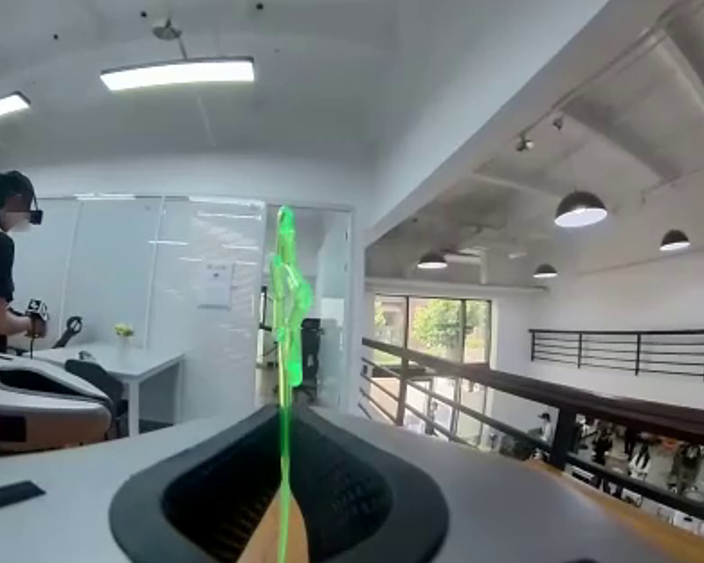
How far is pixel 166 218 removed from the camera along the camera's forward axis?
2.351 meters

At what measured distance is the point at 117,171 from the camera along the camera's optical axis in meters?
2.203

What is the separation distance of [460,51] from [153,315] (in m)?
3.279

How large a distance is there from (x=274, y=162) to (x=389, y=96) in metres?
1.360

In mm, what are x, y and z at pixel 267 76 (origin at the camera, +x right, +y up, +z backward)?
(-778, 2141, -2308)

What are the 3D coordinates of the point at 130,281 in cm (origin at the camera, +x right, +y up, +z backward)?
(-224.6, -0.6, -219.4)

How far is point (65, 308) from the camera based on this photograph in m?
1.933

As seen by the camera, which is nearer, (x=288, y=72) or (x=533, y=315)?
(x=288, y=72)

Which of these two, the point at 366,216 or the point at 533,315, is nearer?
the point at 366,216

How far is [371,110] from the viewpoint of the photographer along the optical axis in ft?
9.296

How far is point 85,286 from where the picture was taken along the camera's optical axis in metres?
2.032

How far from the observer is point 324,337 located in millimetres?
3334

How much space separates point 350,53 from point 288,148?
116.9 cm

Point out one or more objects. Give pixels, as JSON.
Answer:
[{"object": "stick", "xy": [285, 436]}]

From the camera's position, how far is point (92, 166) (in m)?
2.107

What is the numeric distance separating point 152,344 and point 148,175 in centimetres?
186.4

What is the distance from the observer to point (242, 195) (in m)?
2.582

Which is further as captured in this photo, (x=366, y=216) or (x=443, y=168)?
(x=366, y=216)
